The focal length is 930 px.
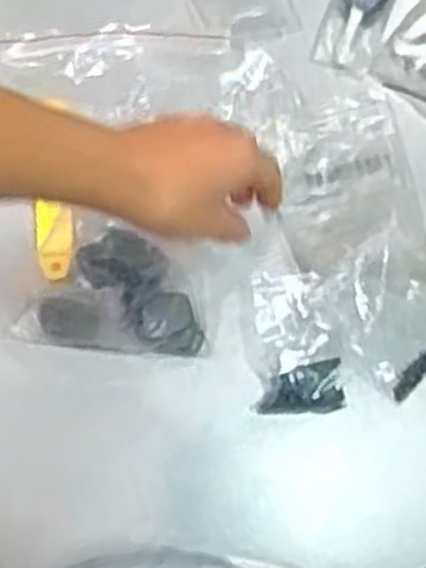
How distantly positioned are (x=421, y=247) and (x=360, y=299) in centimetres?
6.4

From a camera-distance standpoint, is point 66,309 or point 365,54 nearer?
point 66,309

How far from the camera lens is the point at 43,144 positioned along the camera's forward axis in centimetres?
35.4

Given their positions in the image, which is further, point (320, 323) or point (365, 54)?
point (365, 54)

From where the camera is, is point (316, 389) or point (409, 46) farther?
point (409, 46)

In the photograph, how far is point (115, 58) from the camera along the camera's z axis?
1.744 feet

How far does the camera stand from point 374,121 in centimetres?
67.0

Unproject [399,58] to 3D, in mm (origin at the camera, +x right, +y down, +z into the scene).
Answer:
(135, -164, 681)

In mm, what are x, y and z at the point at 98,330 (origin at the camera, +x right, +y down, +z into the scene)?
(-77, 31, 618)

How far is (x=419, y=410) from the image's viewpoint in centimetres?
63.0

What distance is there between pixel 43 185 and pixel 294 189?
0.31 metres

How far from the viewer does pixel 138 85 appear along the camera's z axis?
54.1 cm

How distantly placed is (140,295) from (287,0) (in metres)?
0.25

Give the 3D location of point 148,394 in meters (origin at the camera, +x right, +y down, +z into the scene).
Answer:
(-0.044, 0.074, 0.627)

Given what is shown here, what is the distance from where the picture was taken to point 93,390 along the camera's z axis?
625mm

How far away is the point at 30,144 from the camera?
35.0 cm

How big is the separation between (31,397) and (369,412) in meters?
0.22

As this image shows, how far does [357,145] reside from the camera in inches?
26.17

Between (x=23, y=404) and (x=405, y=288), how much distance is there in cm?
26.7

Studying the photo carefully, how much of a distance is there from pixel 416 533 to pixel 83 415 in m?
0.23

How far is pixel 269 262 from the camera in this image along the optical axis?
2.096ft
